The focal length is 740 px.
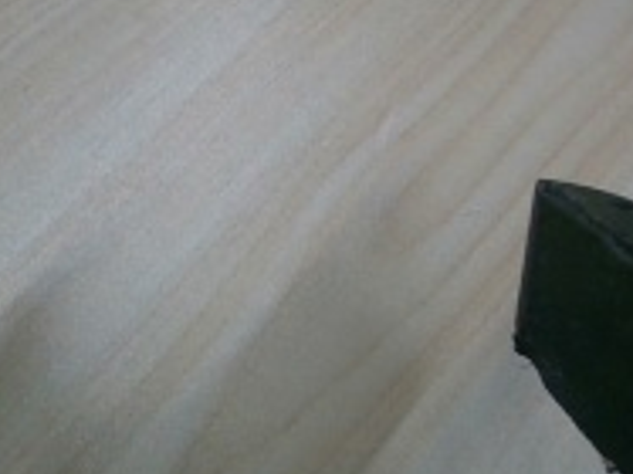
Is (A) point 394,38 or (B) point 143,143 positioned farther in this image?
(A) point 394,38

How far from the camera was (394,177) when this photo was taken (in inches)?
5.31

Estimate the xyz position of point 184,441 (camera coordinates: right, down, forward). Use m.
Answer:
(-0.020, 0.030, 0.110)

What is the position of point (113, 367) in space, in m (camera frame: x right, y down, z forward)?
(-0.031, 0.020, 0.112)

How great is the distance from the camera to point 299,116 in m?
0.135

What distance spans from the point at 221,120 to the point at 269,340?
0.040 meters

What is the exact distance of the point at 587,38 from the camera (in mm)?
157

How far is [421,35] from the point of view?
0.148m

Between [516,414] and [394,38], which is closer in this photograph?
[516,414]

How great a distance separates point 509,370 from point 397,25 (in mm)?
68

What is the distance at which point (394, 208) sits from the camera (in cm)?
13.3

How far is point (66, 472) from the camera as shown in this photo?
10.5 centimetres

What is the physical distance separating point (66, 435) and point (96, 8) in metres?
0.078

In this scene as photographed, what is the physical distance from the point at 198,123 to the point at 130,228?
23 millimetres

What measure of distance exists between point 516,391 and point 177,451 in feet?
0.179

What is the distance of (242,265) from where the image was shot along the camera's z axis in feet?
0.401

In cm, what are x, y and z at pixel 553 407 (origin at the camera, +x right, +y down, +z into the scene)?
(3.6, 2.6, 12.6)

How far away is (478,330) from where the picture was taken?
0.419ft

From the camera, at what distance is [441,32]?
14.9 centimetres

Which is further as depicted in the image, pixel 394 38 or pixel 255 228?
pixel 394 38

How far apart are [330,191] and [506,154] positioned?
35 millimetres
